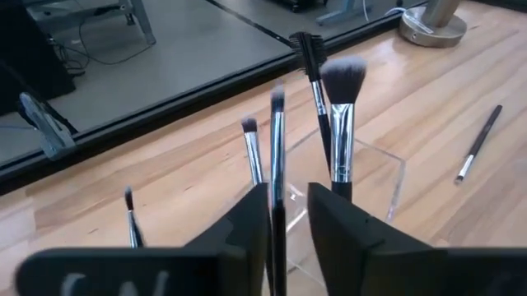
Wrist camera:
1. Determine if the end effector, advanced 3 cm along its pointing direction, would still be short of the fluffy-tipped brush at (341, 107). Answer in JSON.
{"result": true}
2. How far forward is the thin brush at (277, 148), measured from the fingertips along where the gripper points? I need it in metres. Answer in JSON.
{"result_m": 0.029}
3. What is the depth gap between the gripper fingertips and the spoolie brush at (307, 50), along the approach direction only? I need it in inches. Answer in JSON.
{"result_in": 2.8}
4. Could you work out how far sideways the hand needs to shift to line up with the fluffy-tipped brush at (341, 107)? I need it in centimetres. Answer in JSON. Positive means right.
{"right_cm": 3.4}
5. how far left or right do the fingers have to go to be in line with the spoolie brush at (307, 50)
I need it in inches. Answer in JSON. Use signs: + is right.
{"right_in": 0.6}
